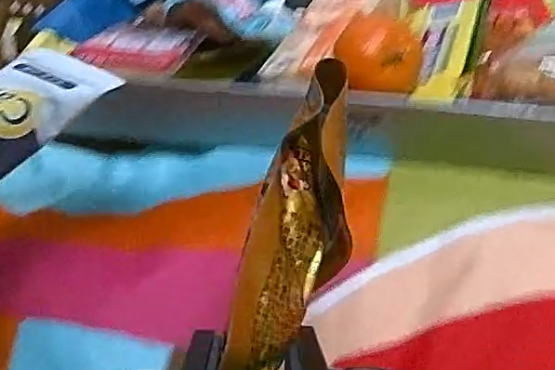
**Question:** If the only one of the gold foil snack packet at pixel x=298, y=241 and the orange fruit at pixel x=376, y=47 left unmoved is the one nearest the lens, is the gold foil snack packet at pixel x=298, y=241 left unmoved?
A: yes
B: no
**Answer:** A: yes

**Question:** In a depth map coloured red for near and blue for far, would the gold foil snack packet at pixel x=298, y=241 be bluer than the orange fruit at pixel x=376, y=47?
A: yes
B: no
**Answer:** B: no

